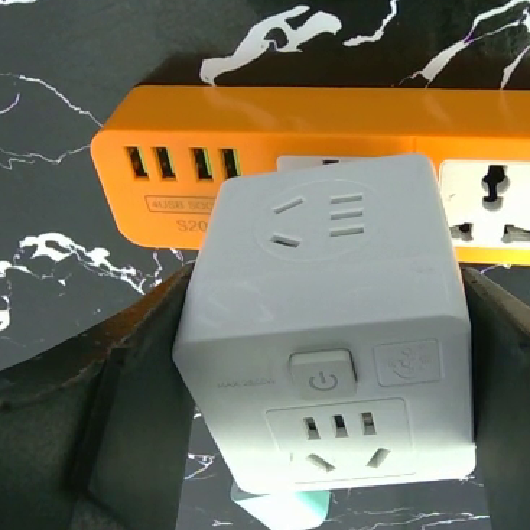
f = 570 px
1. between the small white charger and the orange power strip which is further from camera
the orange power strip
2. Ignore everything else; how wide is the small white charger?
2.2 inches wide.
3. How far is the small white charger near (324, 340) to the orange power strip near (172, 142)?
Best guess: 3.7 inches.
